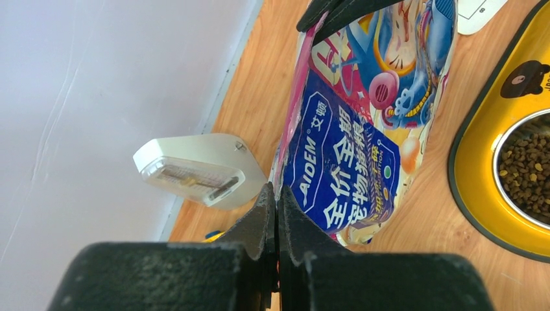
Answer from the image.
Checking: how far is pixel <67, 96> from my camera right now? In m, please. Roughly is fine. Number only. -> 0.32
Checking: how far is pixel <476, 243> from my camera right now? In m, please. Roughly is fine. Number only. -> 0.36
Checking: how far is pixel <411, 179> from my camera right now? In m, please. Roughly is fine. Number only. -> 0.29
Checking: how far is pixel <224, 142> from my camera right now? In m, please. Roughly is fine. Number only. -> 0.44
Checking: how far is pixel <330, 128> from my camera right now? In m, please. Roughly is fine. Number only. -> 0.17
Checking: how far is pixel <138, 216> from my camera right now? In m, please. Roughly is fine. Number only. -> 0.48
